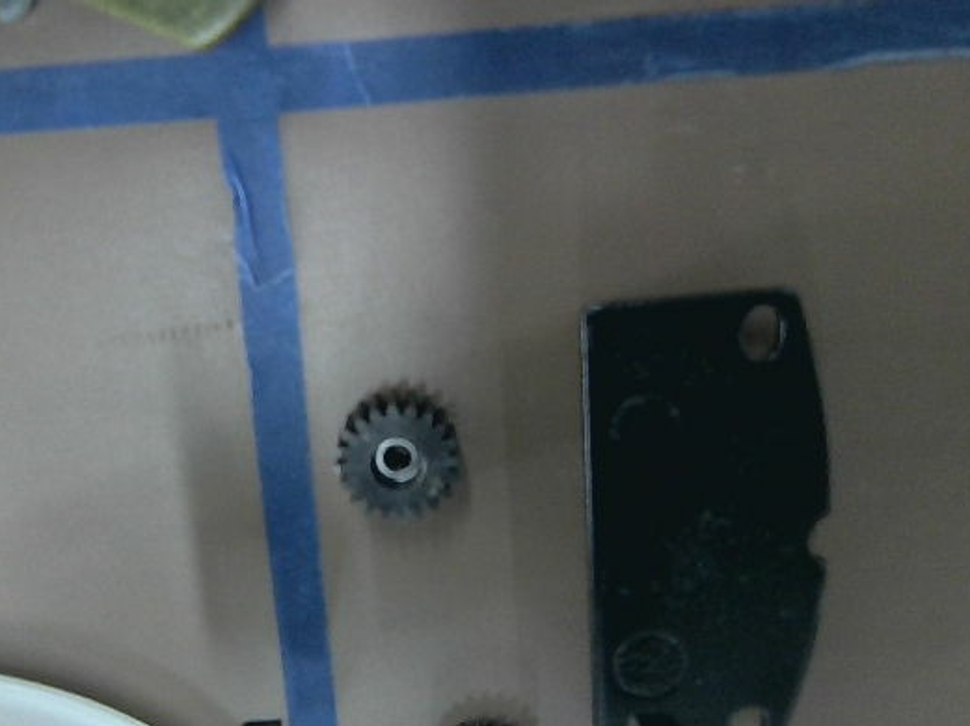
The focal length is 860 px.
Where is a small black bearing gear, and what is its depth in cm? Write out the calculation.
Pixel: (401, 451)
Edge pixels: (399, 389), (399, 514)
Size in pixels = 514 - 389 = 125 px
Actual size: about 2.3 cm
Distance = focal length * actual size / size in pixels = 860 * 2.3 / 125 = 15.8 cm
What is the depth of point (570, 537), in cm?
16.3
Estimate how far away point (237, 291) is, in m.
0.151
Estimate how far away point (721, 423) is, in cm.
14.5
